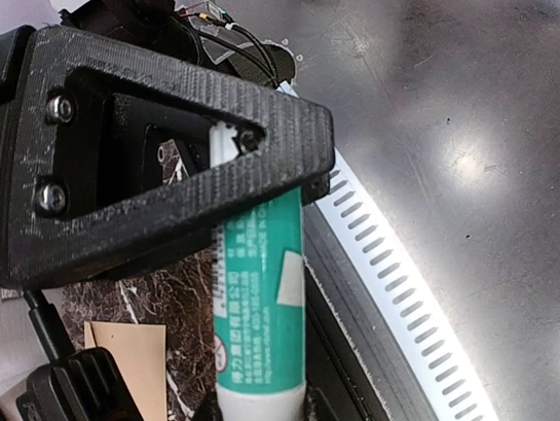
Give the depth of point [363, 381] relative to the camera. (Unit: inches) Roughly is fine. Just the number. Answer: 9
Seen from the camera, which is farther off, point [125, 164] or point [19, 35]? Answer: point [125, 164]
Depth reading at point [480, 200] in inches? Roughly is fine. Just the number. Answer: 9
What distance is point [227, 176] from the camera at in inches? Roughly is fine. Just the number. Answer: 3
